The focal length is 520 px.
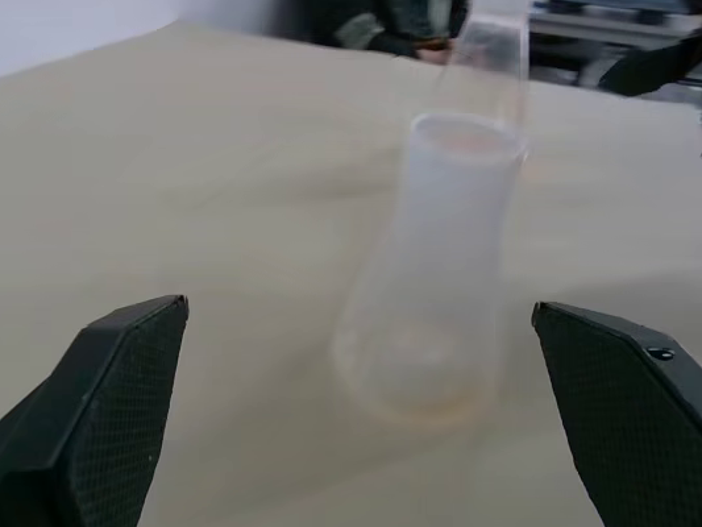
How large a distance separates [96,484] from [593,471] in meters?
0.073

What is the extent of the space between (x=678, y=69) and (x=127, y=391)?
1.091 ft

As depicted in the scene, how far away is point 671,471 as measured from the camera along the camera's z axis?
2.62 inches

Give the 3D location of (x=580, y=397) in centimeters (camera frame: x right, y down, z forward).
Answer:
(3.8, 2.3, 8.8)

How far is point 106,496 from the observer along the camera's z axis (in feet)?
0.206

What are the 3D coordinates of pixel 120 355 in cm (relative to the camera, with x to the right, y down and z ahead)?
(-3.2, 1.3, 7.0)

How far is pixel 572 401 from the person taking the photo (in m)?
0.091

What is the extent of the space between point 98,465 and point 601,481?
0.238ft

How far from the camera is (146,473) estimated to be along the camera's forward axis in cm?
7.7

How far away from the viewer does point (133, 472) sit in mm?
71

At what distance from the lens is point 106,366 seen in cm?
6.6

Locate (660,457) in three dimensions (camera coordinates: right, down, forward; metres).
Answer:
(0.040, 0.025, 0.068)

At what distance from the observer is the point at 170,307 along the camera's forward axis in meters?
0.094

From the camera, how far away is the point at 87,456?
0.059 meters

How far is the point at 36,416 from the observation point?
2.32 inches

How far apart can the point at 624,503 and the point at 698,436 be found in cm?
1.8
